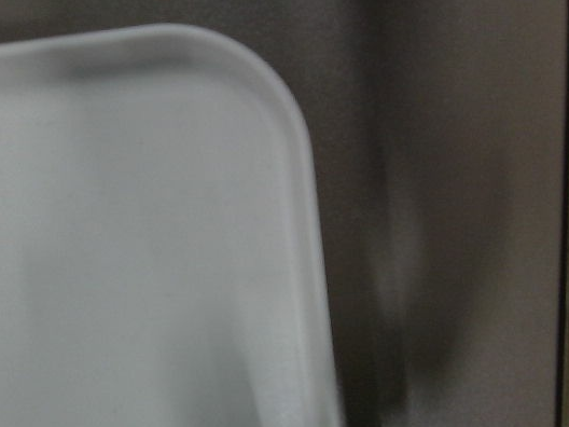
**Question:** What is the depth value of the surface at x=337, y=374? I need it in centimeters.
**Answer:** 14.9 centimeters

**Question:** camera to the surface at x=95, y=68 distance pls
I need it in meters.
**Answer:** 0.132 meters

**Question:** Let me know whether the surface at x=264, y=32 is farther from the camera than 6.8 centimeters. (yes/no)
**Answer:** Yes

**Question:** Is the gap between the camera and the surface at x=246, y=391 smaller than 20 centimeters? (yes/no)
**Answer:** Yes

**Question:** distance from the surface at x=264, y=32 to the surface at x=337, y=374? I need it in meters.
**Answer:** 0.100 meters

